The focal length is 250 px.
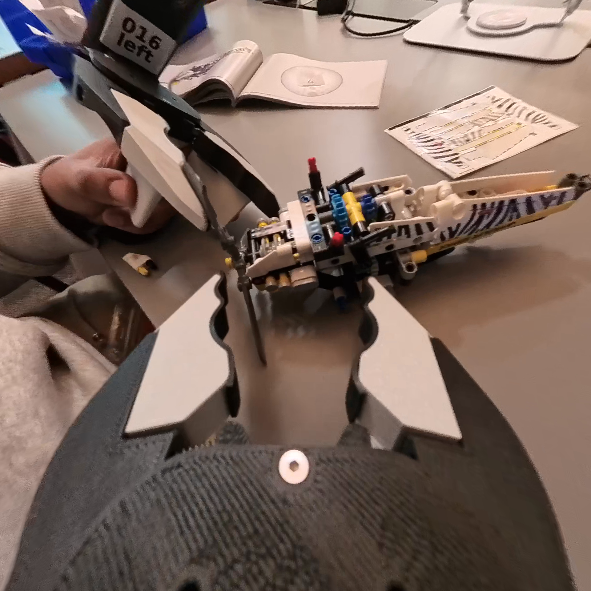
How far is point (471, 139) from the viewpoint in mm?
249

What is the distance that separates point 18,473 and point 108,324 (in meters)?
0.18

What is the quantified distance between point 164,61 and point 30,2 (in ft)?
1.55

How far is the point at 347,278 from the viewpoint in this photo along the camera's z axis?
0.16 m

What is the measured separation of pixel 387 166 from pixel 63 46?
56.4 cm

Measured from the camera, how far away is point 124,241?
0.23 m

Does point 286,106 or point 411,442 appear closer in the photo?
point 411,442

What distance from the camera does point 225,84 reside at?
0.32m

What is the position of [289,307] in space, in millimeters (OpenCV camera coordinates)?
(-4, 9, 180)

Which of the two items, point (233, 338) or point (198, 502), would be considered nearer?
point (198, 502)

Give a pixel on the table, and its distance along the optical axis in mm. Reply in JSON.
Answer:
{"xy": [479, 319], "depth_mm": 160}

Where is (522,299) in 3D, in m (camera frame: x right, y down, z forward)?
(0.149, 0.002, 0.163)

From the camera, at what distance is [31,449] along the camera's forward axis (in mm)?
139

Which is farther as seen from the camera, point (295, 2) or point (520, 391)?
point (295, 2)

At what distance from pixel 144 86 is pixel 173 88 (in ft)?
0.88

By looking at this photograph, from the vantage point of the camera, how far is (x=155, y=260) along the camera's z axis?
217 millimetres

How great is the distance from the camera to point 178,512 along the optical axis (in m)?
0.04

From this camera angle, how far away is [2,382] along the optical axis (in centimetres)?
15.1
